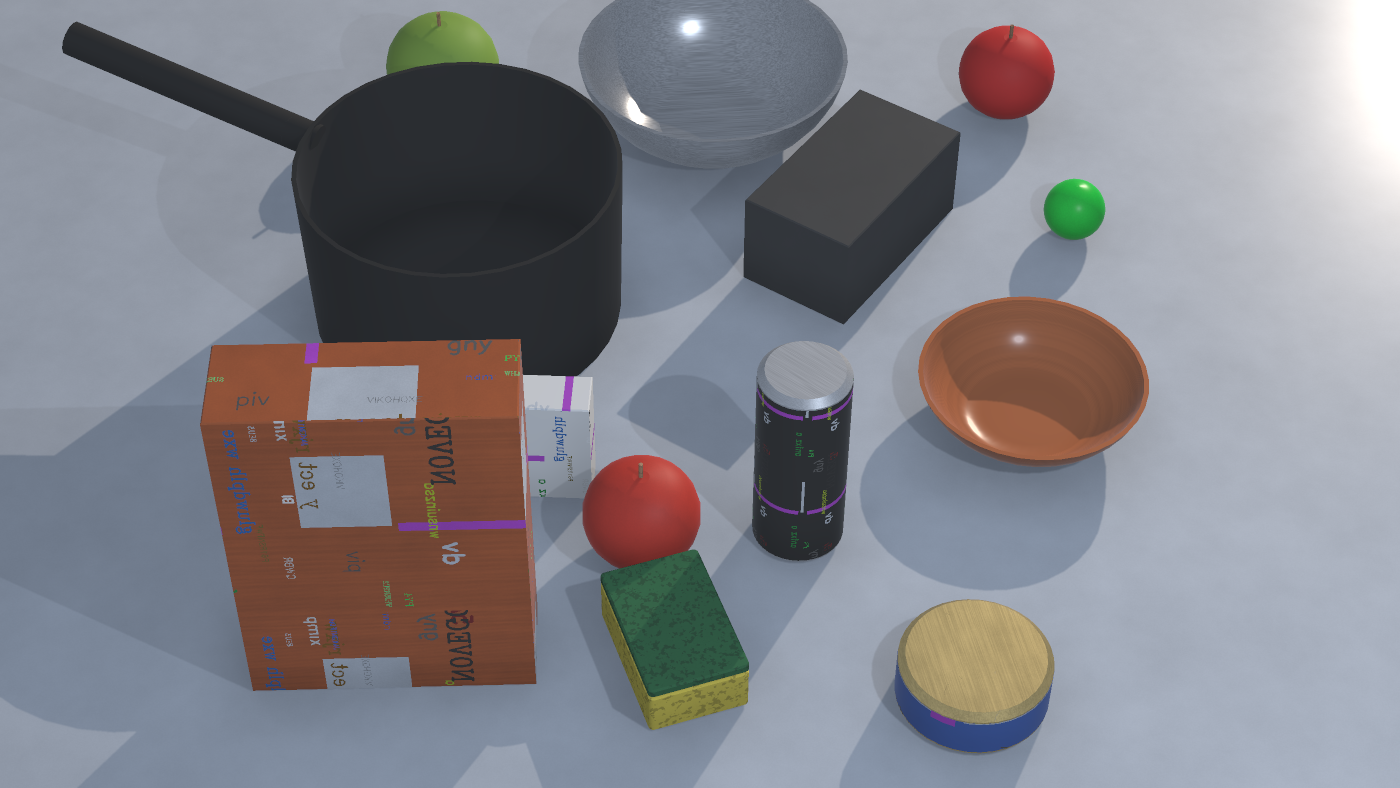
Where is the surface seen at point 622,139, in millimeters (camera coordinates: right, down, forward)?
(-53, -174, 1705)

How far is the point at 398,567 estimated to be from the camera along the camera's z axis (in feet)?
4.274

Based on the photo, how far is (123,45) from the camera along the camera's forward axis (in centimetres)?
155.0

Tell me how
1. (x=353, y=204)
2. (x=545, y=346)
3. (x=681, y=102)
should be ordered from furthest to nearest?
1. (x=681, y=102)
2. (x=353, y=204)
3. (x=545, y=346)

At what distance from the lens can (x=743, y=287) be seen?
1.602m

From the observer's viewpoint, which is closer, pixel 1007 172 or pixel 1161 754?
pixel 1161 754

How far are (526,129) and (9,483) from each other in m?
0.392

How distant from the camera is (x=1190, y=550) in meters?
1.449

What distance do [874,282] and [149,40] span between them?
56.7 centimetres

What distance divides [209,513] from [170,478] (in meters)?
0.039

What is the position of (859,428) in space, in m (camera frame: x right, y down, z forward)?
(0.097, 0.021, 1.516)

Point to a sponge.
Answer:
[674,639]

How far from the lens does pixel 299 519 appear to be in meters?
1.273

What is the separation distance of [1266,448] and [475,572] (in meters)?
0.504

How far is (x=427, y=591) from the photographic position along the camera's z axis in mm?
1317

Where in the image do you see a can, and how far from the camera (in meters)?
[974, 676], 1.340 meters

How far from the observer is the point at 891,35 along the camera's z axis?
178.7cm

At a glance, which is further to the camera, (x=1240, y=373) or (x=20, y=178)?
(x=20, y=178)

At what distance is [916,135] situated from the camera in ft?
5.266
